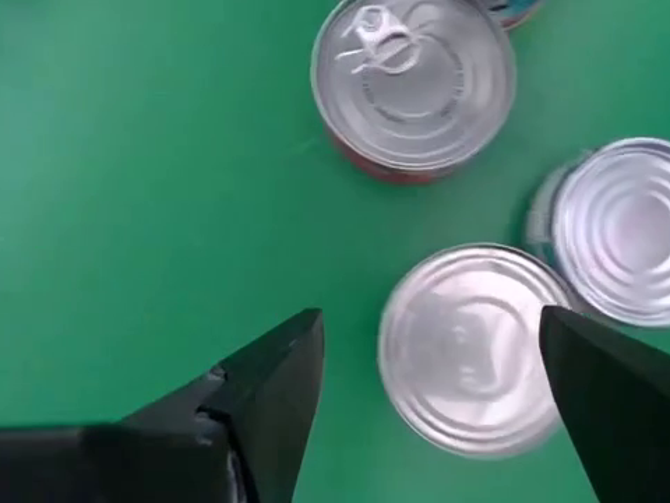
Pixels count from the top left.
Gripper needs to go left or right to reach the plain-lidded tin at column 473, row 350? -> Right.
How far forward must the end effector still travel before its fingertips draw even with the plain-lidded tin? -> Around 6.8cm.
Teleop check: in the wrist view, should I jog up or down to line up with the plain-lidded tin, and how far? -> Down by 5.0cm.
